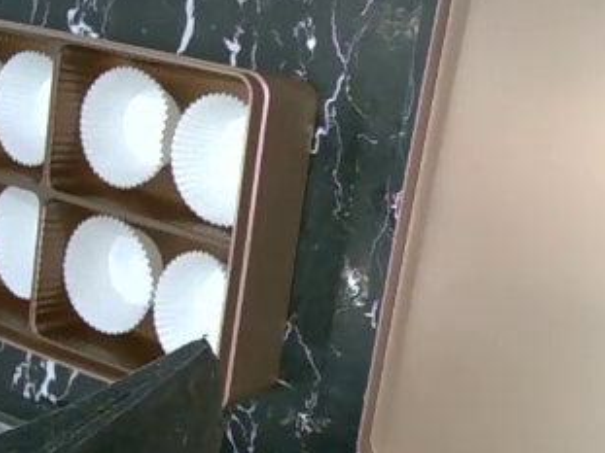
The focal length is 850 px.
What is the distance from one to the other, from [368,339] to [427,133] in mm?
127

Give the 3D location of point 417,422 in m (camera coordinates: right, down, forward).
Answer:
(0.068, 0.115, 0.488)

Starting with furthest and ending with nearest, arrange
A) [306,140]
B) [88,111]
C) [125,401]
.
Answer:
[88,111]
[306,140]
[125,401]

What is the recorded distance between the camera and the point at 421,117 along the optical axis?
46.9 cm

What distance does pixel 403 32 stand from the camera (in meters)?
0.474

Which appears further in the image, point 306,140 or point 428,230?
point 306,140

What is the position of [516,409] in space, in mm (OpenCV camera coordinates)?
(118, 101, 453)

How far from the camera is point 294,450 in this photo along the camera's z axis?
541mm

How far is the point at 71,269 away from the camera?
0.589m

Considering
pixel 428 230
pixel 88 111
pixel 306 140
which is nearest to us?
pixel 428 230

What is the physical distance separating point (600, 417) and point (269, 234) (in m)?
0.212

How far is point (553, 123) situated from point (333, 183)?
5.51 inches

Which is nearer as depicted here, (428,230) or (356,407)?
(428,230)

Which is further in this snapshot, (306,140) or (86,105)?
(86,105)

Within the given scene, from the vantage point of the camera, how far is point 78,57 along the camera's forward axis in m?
0.565

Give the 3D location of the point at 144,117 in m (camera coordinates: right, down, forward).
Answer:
(-0.093, -0.066, 0.546)

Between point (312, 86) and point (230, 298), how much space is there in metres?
0.133

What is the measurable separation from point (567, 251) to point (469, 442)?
0.125m

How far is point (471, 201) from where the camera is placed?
458 mm

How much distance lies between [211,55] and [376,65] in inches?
4.65

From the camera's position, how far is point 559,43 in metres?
0.423

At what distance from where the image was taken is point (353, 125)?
19.56 inches

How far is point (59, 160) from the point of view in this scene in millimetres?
574
